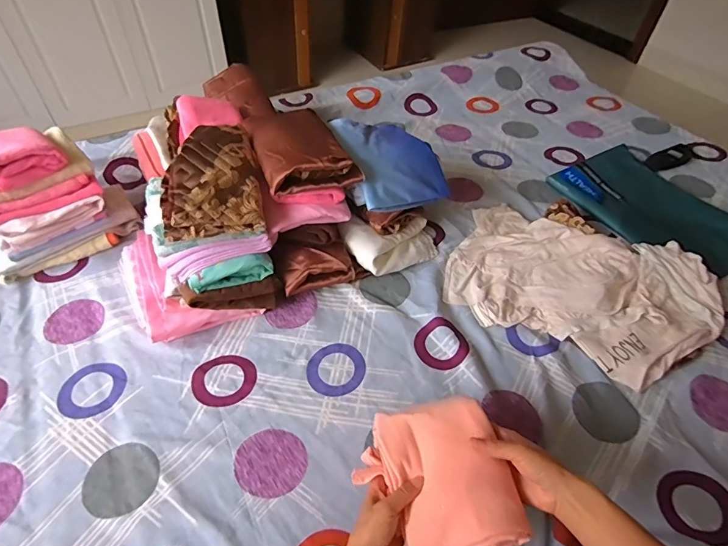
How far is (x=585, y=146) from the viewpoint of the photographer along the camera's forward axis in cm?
111.4

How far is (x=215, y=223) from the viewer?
2.039 ft

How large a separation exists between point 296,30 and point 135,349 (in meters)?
1.596

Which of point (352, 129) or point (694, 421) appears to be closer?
point (694, 421)

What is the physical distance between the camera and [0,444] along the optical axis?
1.883 feet

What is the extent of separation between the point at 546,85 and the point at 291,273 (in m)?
1.061

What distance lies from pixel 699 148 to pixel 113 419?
4.617 ft

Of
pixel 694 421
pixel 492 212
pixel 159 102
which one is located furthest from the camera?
pixel 159 102

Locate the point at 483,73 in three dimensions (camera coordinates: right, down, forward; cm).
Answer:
(35.8, -60.1, 130.4)

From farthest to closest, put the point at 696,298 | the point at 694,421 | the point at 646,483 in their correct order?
the point at 696,298 > the point at 694,421 > the point at 646,483

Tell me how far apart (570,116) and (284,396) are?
1.104m

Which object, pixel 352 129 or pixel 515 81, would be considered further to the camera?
pixel 515 81

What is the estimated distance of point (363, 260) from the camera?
770mm

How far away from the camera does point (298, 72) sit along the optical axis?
1.917 metres

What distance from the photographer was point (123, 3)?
1427mm

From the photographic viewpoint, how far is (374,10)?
6.664 feet

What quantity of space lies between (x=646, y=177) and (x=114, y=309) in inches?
44.86

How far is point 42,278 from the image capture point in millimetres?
765

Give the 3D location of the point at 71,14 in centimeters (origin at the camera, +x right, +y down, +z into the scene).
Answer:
(-96.8, -85.6, 138.5)

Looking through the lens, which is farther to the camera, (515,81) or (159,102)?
(159,102)

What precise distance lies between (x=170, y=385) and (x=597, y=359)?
668 mm

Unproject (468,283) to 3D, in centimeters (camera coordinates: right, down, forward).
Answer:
(19.1, 1.8, 80.1)

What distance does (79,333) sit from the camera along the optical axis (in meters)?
0.694
